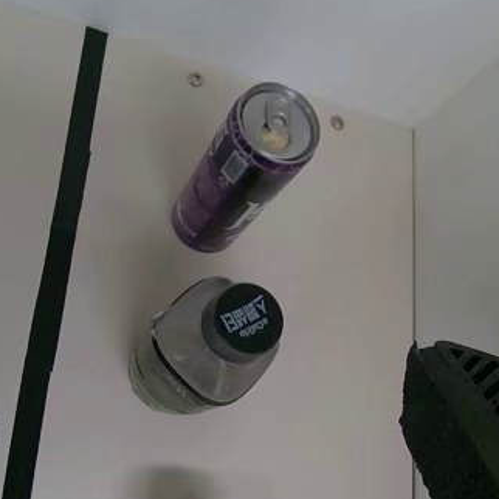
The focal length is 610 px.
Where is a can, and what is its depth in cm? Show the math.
Location: (264, 144)
Edge pixels: (209, 147), (278, 192)
Size in pixels = sqrt((278 - 209)**2 + (192 - 147)**2) = 82 px
True size ~ 5.2 cm
Distance = focal length * true size / size in pixels = 610 * 5.2 / 82 = 38.7 cm
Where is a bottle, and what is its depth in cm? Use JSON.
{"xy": [213, 343], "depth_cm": 31.0}
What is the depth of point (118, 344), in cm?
45.1
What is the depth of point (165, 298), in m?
0.473
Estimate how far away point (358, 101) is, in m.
0.577
